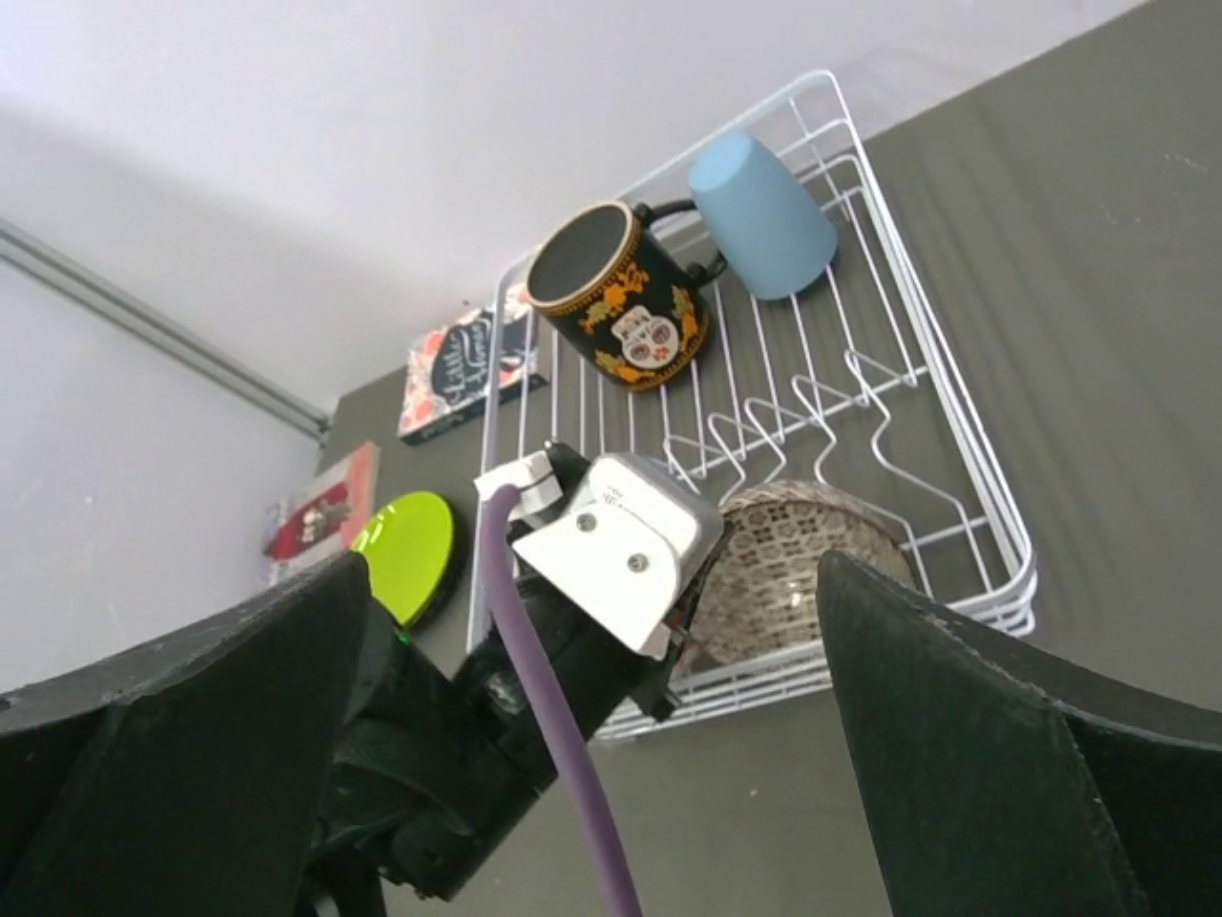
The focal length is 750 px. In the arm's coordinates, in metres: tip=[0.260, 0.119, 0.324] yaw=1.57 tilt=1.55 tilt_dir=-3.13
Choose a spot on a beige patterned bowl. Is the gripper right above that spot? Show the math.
Beige patterned bowl: pixel (739, 591)
Spot straight below the gripper: (987, 840)
Gap right in the image ≈ -0.069 m
Gap up in the image ≈ 0.113 m
Image right, in the arm's axes = (cos(yaw), sin(yaw)) = (cos(1.57), sin(1.57)) = (0.001, 1.000)
Image up, in the arm's axes = (-sin(yaw), cos(yaw)) = (-1.000, 0.001)
Move = gap right × image right + gap up × image up = -0.069 × (0.001, 1.000) + 0.113 × (-1.000, 0.001) = (-0.113, -0.069) m
New position = tip + move = (0.260, 0.119) + (-0.113, -0.069) = (0.147, 0.050) m
Length of the move = √((-0.113)² + (-0.069)²) = 0.132 m
Lined up (within 0.02 m)? 0.132 ≥ 0.02, so no
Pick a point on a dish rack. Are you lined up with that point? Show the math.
Dish rack: pixel (833, 386)
Spot straight below the gripper: (987, 840)
Gap right in the image ≈ -0.012 m
Gap up in the image ≈ 0.282 m
Image right, in the arm's axes = (cos(yaw), sin(yaw)) = (cos(1.57), sin(1.57)) = (0.001, 1.000)
Image up, in the arm's axes = (-sin(yaw), cos(yaw)) = (-1.000, 0.001)
Move = gap right × image right + gap up × image up = -0.012 × (0.001, 1.000) + 0.282 × (-1.000, 0.001) = (-0.282, -0.012) m
New position = tip + move = (0.260, 0.119) + (-0.282, -0.012) = (-0.022, 0.107) m
Length of the move = √((-0.282)² + (-0.012)²) = 0.282 m
Lined up (within 0.02 m)? 0.282 ≥ 0.02, so no
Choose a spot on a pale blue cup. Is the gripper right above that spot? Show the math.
Pale blue cup: pixel (766, 220)
Spot straight below the gripper: (987, 840)
Gap right in the image ≈ -0.007 m
Gap up in the image ≈ 0.370 m
Image right, in the arm's axes = (cos(yaw), sin(yaw)) = (cos(1.57), sin(1.57)) = (0.001, 1.000)
Image up, in the arm's axes = (-sin(yaw), cos(yaw)) = (-1.000, 0.001)
Move = gap right × image right + gap up × image up = -0.007 × (0.001, 1.000) + 0.370 × (-1.000, 0.001) = (-0.370, -0.007) m
New position = tip + move = (0.260, 0.119) + (-0.370, -0.007) = (-0.110, 0.112) m
Length of the move = √((-0.370)² + (-0.007)²) = 0.370 m
Lined up (within 0.02 m)? 0.370 ≥ 0.02, so no
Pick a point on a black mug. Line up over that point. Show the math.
Black mug: pixel (604, 281)
Spot straight below the gripper: (987, 840)
Gap right in the image ≈ -0.117 m
Gap up in the image ≈ 0.348 m
Image right, in the arm's axes = (cos(yaw), sin(yaw)) = (cos(1.57), sin(1.57)) = (0.001, 1.000)
Image up, in the arm's axes = (-sin(yaw), cos(yaw)) = (-1.000, 0.001)
Move = gap right × image right + gap up × image up = -0.117 × (0.001, 1.000) + 0.348 × (-1.000, 0.001) = (-0.348, -0.117) m
New position = tip + move = (0.260, 0.119) + (-0.348, -0.117) = (-0.088, 0.002) m
Length of the move = √((-0.348)² + (-0.117)²) = 0.367 m
Lined up before moving (within 0.02 m)? 0.367 ≥ 0.02, so no
